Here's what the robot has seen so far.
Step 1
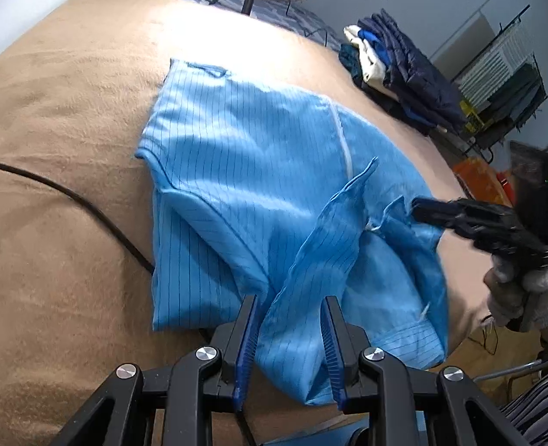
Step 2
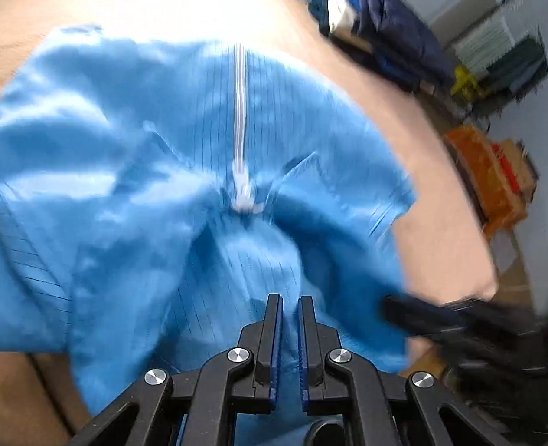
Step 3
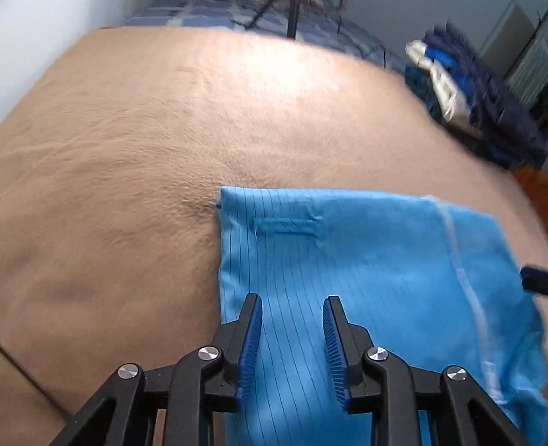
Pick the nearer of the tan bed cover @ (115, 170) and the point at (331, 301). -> the point at (331, 301)
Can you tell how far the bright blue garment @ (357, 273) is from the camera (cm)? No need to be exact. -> 15 cm
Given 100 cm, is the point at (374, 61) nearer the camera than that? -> yes
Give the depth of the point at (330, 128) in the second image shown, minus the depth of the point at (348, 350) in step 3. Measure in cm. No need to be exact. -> 13 cm
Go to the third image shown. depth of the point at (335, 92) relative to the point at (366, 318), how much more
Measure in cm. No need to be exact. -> 22 cm
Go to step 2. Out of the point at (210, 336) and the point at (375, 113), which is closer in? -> the point at (210, 336)
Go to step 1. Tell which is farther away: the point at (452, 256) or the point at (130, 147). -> the point at (452, 256)
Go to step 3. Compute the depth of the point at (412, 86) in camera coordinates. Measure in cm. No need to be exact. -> 52 cm
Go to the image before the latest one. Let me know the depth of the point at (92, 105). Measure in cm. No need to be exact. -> 14 cm
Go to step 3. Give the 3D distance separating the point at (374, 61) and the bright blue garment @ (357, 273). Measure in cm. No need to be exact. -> 76 cm
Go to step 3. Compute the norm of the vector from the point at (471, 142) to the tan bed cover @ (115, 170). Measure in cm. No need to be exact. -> 58 cm
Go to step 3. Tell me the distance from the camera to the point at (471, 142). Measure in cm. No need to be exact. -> 41 cm
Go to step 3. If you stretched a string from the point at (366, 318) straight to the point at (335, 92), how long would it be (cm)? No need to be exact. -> 34 cm
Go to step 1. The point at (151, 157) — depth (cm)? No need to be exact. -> 15 cm
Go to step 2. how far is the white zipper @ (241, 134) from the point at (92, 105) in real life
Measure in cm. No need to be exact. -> 11 cm
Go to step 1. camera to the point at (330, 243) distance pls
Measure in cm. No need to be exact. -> 16 cm
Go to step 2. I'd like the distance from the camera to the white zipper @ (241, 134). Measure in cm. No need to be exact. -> 18 cm
